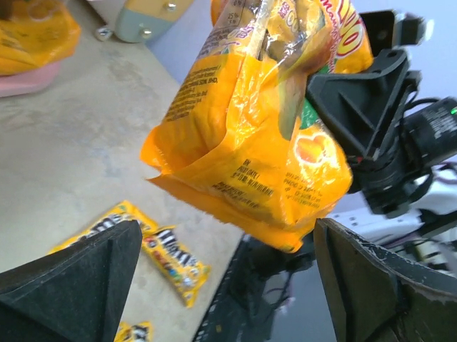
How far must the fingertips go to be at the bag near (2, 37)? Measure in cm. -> roughly 34.5 cm
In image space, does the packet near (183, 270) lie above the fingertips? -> no
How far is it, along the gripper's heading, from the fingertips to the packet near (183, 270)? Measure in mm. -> roughly 108 mm
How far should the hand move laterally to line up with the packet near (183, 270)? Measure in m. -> left 0.077 m
